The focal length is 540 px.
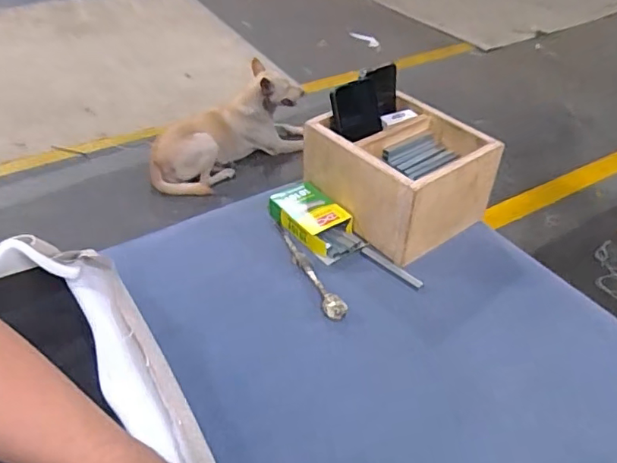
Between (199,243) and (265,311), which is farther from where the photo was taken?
(199,243)

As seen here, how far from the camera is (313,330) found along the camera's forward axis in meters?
0.658

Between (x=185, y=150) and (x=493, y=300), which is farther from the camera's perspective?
(x=185, y=150)

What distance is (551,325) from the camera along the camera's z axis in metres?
0.682

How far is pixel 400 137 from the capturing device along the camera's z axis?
81.5 cm

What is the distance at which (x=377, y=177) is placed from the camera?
711mm

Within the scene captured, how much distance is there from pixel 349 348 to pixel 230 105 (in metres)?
1.788

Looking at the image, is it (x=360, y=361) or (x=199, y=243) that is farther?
(x=199, y=243)

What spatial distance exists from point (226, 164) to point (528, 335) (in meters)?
1.821

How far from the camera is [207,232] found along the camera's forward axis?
2.544 feet

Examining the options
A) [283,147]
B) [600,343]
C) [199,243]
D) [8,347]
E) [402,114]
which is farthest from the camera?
[283,147]

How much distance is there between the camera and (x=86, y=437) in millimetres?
373

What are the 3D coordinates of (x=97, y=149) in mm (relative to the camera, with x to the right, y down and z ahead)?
(-937, -362, 2385)

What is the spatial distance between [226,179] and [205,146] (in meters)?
0.171

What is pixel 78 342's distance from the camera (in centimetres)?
56.5

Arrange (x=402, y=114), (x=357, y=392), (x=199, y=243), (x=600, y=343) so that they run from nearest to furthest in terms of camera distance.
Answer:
(x=357, y=392)
(x=600, y=343)
(x=199, y=243)
(x=402, y=114)

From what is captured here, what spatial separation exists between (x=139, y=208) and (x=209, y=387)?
1.698 m

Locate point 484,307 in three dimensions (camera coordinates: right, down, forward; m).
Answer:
(0.228, 0.098, 0.695)

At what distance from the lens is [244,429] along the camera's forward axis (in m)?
0.558

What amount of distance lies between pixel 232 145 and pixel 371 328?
186.4cm

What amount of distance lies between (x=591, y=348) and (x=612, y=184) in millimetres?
1815

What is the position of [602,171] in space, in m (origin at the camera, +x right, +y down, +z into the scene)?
(1.265, -0.259, 2.305)

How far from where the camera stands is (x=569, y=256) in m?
1.920
